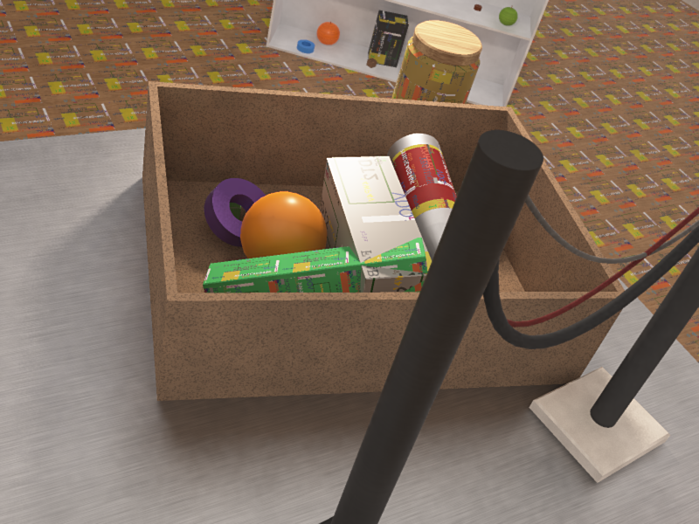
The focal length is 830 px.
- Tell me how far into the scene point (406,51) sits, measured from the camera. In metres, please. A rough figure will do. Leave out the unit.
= 0.97
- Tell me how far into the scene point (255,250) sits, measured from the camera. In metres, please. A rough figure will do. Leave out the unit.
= 0.78
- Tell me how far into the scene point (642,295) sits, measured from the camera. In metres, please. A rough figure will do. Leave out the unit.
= 2.26
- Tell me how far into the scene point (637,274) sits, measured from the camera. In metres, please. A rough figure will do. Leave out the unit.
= 2.32
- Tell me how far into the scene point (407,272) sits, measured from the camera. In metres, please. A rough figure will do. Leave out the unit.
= 0.71
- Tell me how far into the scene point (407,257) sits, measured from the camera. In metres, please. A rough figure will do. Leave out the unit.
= 0.71
